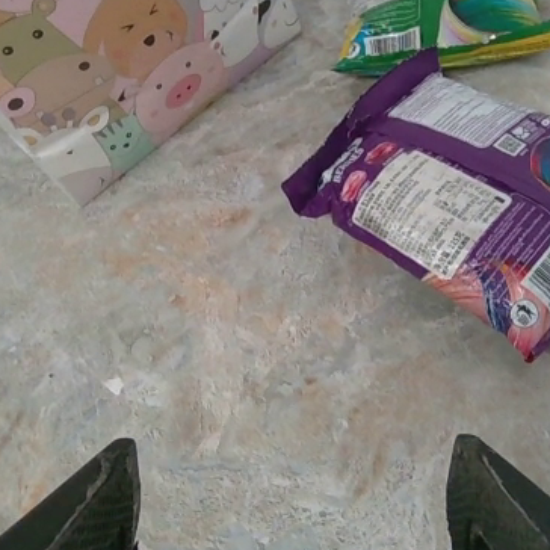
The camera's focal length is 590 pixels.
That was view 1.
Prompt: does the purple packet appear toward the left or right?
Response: right

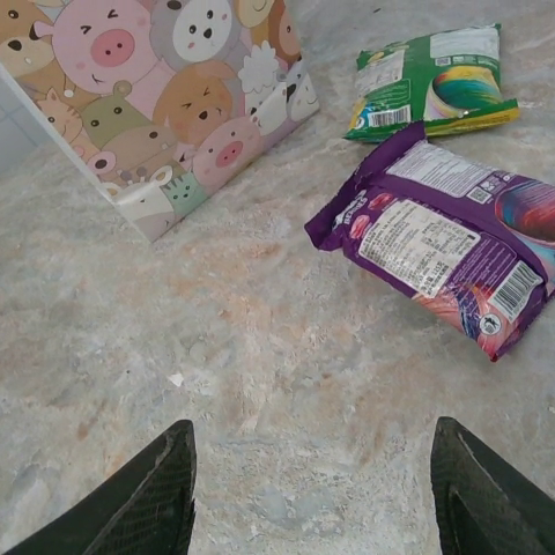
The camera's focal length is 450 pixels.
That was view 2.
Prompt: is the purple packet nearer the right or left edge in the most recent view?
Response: right

